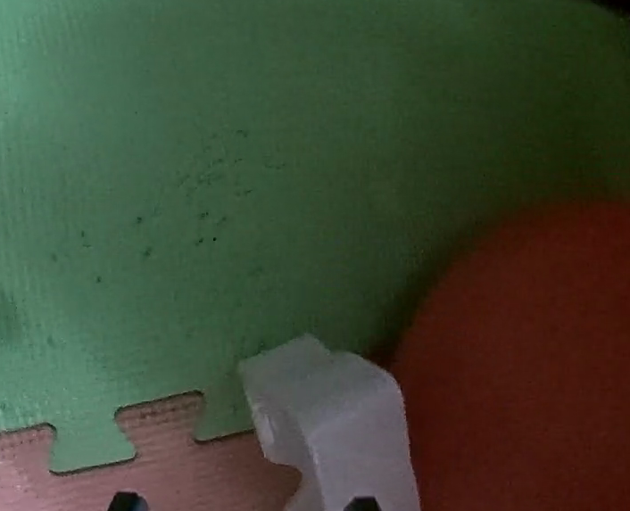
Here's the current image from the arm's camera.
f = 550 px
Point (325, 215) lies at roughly 22.5 centimetres from the camera.
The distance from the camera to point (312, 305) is 22.4 centimetres.
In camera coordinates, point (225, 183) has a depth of 20.7 centimetres.
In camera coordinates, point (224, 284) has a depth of 20.9 centimetres.
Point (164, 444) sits 20.1 centimetres from the camera.
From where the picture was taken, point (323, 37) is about 22.2 centimetres away.
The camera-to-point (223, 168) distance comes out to 20.7 centimetres.
